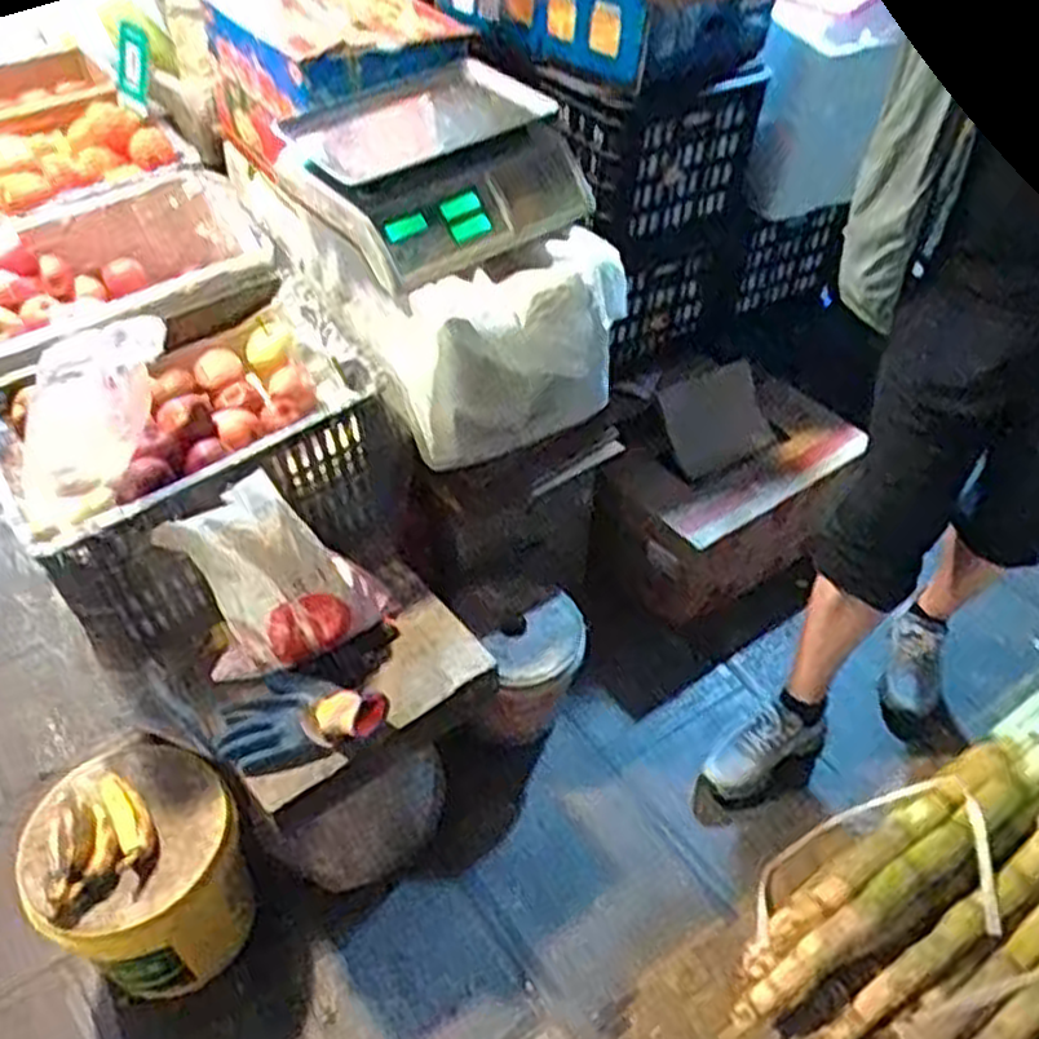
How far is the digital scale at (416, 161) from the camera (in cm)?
137.3
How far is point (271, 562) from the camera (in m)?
1.211
